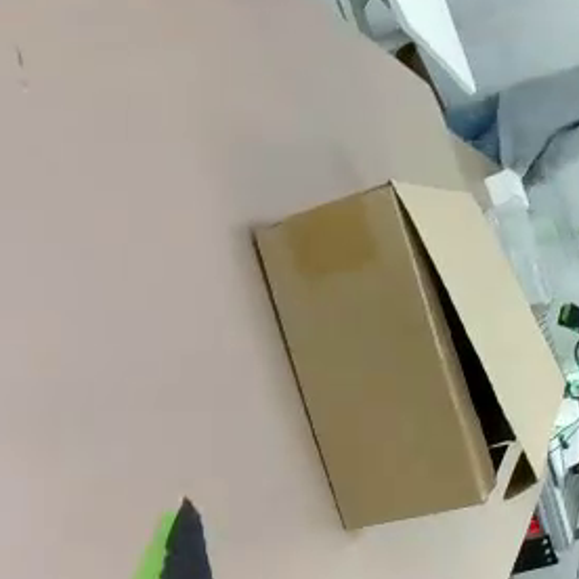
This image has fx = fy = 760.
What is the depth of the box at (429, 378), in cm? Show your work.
Real size ~ 17.6 cm
Endpoints: (370, 189), (469, 503)
Apparent size = sqrt((469 - 370)**2 + (503 - 189)**2) = 329 px
Depth = focal length * real size / apparent size = 760 * 17.6 / 329 = 40.7 cm
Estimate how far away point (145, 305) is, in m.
0.316
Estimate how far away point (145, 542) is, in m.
0.270
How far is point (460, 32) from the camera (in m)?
3.451
